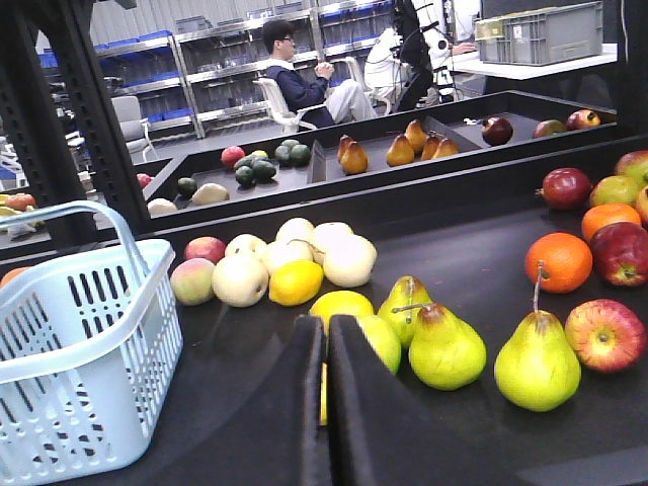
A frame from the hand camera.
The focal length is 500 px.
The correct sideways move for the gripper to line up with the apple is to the right.
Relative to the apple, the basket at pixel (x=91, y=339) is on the left in the image.
